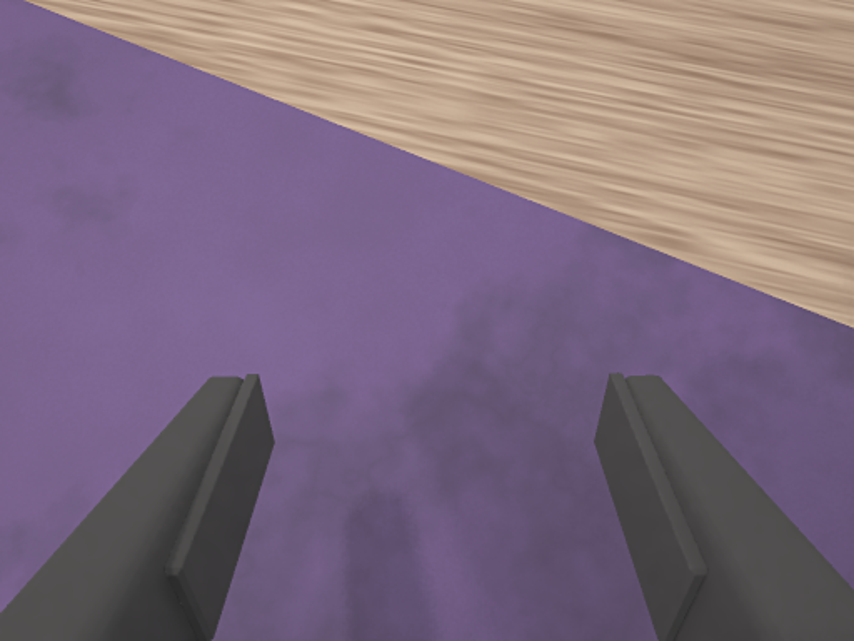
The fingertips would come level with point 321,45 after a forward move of 0.106 meters.
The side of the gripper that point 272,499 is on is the left.
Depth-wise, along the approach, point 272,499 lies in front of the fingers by 0.013 meters.
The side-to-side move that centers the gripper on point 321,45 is 0.031 meters left.
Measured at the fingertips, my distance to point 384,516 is 0.042 meters.
